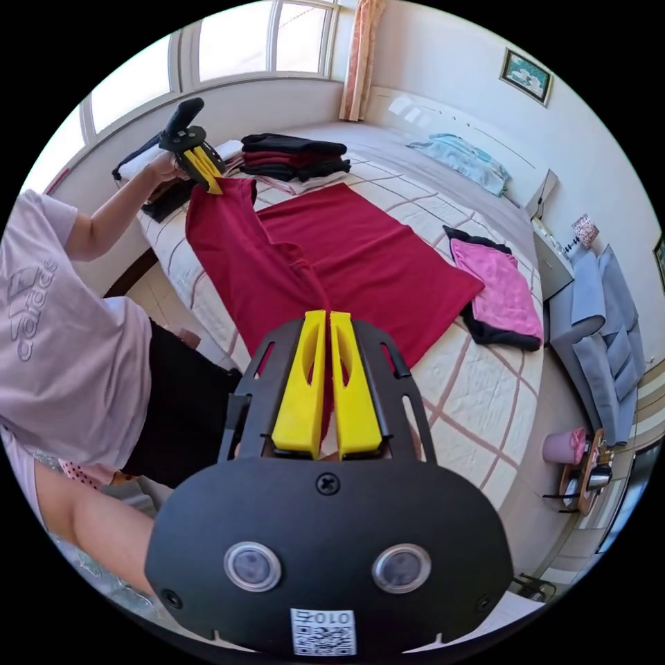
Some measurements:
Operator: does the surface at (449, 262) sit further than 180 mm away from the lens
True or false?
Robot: true
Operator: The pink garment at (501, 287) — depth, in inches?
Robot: approx. 15.2 in
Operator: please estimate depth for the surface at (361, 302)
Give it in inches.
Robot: approx. 14.2 in
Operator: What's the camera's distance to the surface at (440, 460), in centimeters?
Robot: approx. 25.6 cm
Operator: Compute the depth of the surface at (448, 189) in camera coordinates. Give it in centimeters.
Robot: approx. 69.5 cm
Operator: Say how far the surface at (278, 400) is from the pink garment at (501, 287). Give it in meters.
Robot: approx. 0.590 m
